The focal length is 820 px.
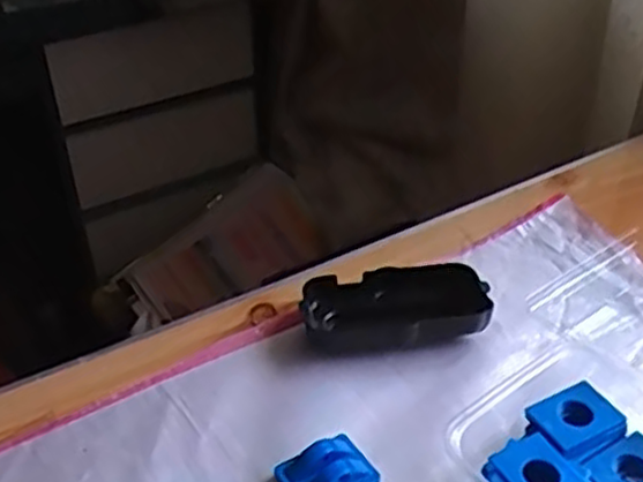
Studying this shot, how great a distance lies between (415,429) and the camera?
0.438 meters

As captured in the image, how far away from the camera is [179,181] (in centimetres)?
127.4

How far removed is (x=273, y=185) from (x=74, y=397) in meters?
0.860

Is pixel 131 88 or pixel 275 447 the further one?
pixel 131 88

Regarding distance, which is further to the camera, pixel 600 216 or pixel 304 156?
pixel 304 156

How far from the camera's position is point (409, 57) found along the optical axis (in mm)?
1263

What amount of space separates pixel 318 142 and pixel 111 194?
12.96 inches

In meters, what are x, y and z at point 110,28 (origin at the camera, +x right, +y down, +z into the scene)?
(-0.276, -0.278, 1.084)

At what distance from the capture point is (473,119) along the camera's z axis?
1006mm

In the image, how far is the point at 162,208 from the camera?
1278 millimetres

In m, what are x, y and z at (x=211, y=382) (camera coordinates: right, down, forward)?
(-0.062, 0.080, 0.465)

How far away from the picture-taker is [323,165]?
130.5cm

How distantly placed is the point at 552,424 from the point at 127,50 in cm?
87.7

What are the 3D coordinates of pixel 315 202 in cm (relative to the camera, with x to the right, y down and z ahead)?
(-0.9, -6.1, 129.6)

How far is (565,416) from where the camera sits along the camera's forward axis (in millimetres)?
417

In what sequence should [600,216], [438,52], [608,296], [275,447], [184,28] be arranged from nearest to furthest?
[275,447], [608,296], [600,216], [184,28], [438,52]

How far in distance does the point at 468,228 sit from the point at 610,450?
0.223 metres

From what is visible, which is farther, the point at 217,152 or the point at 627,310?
the point at 217,152

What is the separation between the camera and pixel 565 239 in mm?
573

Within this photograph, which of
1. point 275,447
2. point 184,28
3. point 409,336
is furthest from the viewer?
point 184,28

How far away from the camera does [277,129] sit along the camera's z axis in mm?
1334

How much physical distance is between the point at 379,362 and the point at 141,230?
85.9 centimetres

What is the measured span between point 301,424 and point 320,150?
905 mm
